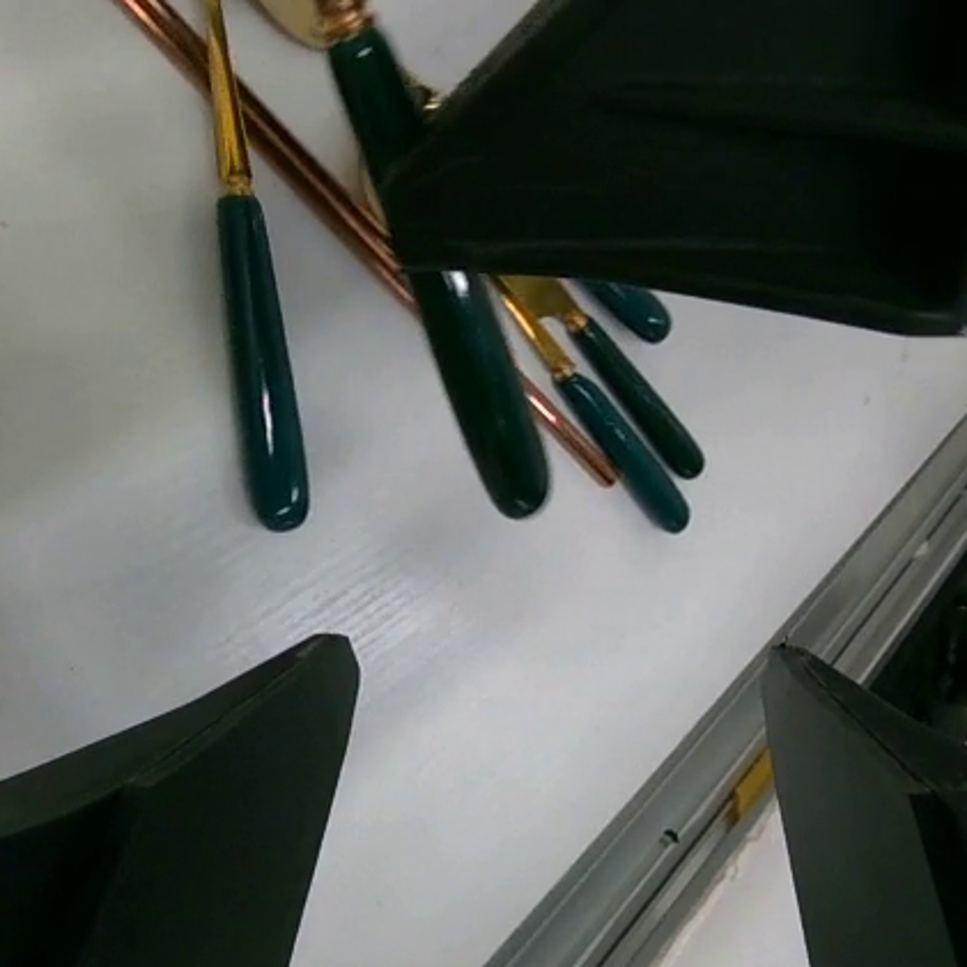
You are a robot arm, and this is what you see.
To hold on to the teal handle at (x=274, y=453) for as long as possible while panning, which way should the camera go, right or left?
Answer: left
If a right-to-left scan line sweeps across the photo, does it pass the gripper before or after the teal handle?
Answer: before
